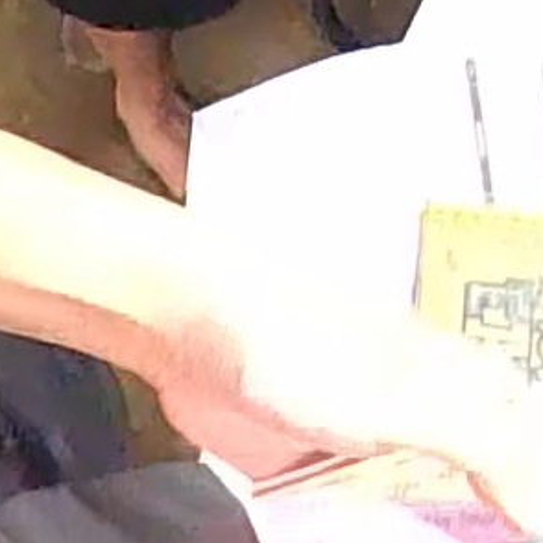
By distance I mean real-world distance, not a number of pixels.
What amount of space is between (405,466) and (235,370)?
4.9 cm

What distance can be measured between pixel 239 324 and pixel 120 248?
37 millimetres

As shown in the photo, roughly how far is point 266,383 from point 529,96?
0.298 meters

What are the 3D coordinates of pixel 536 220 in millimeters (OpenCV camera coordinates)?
(116, -22, 509)

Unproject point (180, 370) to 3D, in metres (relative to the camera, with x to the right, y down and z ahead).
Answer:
(-0.022, 0.024, 0.292)

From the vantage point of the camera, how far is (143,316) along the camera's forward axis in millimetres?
292

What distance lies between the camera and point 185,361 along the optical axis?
289 millimetres

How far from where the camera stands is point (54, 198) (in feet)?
0.982

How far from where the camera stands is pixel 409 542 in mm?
292

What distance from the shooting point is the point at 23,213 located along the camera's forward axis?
11.75 inches

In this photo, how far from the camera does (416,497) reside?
289mm

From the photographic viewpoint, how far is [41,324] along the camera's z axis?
1.017 feet

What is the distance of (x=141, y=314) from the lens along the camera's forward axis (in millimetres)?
292

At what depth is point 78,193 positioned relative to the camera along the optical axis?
0.300 meters

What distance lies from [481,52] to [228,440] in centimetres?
28.6

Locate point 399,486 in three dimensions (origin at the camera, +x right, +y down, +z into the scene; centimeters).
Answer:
(3.2, 5.3, 29.0)
